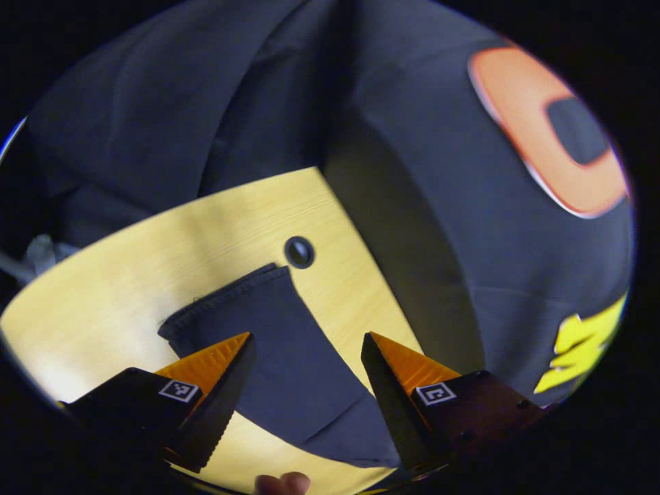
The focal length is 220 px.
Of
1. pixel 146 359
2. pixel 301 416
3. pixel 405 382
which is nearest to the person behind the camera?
pixel 405 382

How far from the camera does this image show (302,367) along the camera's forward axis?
31.8 cm

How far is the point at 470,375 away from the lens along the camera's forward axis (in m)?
0.068

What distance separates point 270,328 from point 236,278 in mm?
102

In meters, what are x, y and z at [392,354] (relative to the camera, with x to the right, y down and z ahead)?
(0.037, 0.070, 0.110)

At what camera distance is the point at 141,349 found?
0.182 meters

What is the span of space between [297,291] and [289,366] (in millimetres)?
145

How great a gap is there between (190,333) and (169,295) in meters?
0.066

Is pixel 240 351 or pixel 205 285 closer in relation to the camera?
pixel 240 351

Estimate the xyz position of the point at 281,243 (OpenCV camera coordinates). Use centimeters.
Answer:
(-8.3, -0.7, 36.9)

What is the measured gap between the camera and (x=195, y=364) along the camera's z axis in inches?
3.34

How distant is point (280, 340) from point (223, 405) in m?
0.259

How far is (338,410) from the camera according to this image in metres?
0.318

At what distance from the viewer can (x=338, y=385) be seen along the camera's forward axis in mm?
342

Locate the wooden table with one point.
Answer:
(104, 302)

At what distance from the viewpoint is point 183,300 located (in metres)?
0.246

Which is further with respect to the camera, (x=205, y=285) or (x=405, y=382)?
(x=205, y=285)

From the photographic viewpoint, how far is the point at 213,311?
0.867 feet
